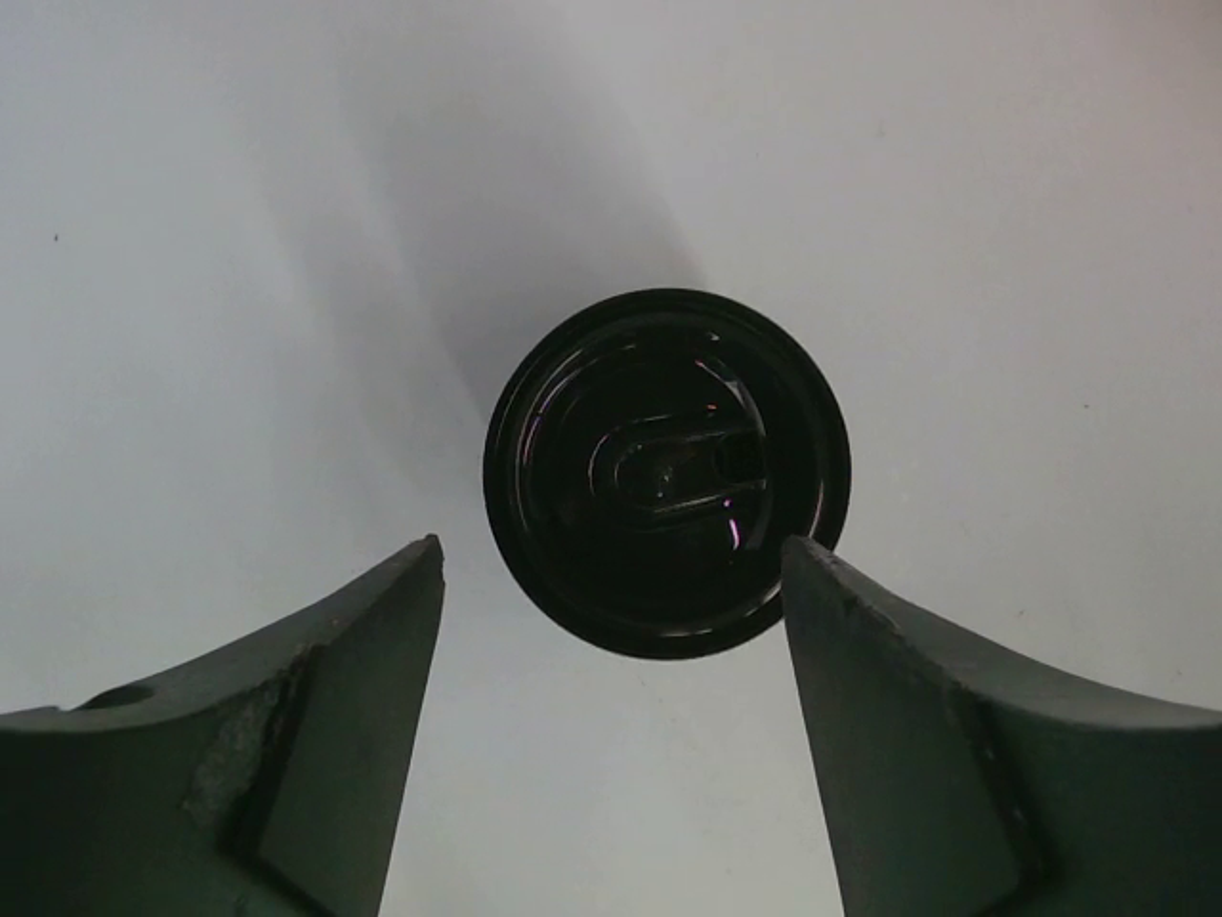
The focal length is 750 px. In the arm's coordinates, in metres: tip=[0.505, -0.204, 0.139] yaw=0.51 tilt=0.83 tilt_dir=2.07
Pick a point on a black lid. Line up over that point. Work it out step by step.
Black lid: pixel (669, 438)
Where the gripper would land: (607, 521)
Error right in the image ≈ 0.016 m
Error up in the image ≈ 0.022 m
Image right, in the arm's axes = (cos(yaw), sin(yaw)) = (cos(0.51), sin(0.51)) = (0.873, 0.488)
Image up, in the arm's axes = (-sin(yaw), cos(yaw)) = (-0.488, 0.873)
Move = error right × image right + error up × image up = 0.016 × (0.873, 0.488) + 0.022 × (-0.488, 0.873) = (0.003, 0.027) m
New position = tip + move = (0.505, -0.204) + (0.003, 0.027) = (0.508, -0.177) m
Distance to move = √(0.003² + 0.027²) = 0.027 m
Lined up before moving (within 0.02 m)? 0.027 ≥ 0.02, so no
